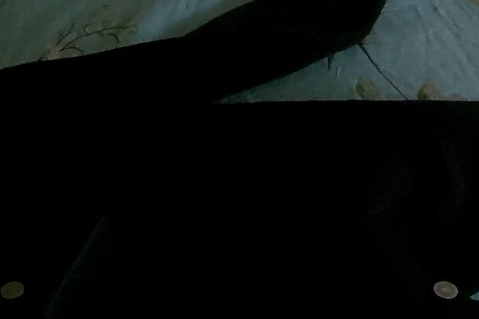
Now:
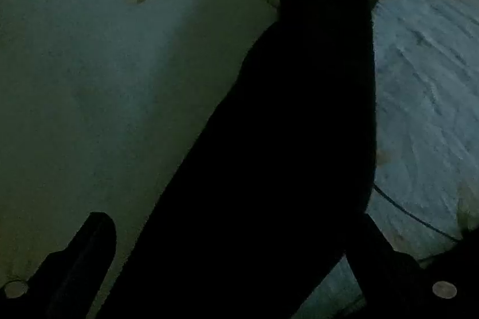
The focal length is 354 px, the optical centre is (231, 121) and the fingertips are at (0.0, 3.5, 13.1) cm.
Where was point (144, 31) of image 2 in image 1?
out of view
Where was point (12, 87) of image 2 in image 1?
out of view
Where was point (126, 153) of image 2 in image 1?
out of view
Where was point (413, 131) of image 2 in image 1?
[405, 42]
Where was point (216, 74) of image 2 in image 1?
out of view
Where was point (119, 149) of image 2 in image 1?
out of view
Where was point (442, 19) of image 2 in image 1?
[457, 8]
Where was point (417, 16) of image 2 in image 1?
[440, 1]
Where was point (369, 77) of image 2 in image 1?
out of view
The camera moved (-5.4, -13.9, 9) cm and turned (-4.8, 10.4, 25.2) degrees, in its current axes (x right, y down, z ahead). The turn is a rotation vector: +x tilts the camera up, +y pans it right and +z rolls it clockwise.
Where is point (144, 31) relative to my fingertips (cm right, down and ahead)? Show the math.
Same point in image 1: out of view, so can't triangulate
Depth ≈ 21.4 cm
Right of the camera ≈ -5.5 cm
Down from the camera ≈ -5.7 cm
Offset = (right, down, depth) − fingertips = (-5.5, -5.7, 21.4) − (0.0, 3.5, 13.1) = (-5.5, -9.2, 8.3) cm
Between the fingers? no
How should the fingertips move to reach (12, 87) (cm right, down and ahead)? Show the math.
Same point in image 1: out of view, so can't triangulate
Depth ≈ 20.2 cm
Right of the camera ≈ -14.6 cm
Down from the camera ≈ -2.2 cm
Offset = (right, down, depth) − fingertips = (-14.6, -2.2, 20.2) − (0.0, 3.5, 13.1) = (-14.6, -5.7, 7.1) cm
Between the fingers? no
